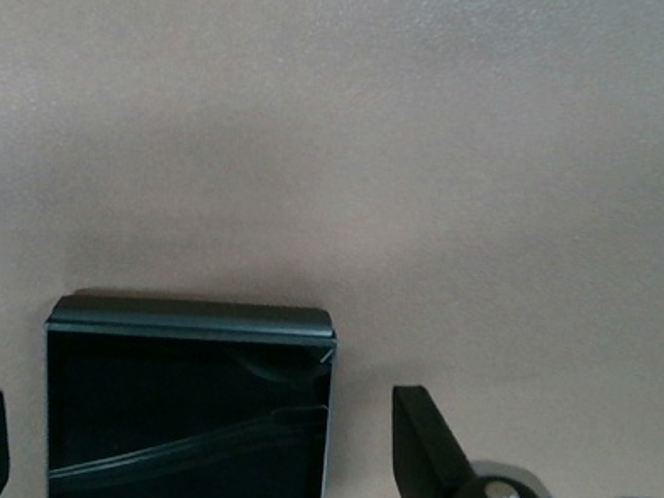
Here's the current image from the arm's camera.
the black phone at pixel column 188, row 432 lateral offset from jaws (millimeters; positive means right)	-3
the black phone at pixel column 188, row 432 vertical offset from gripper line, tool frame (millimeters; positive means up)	-7
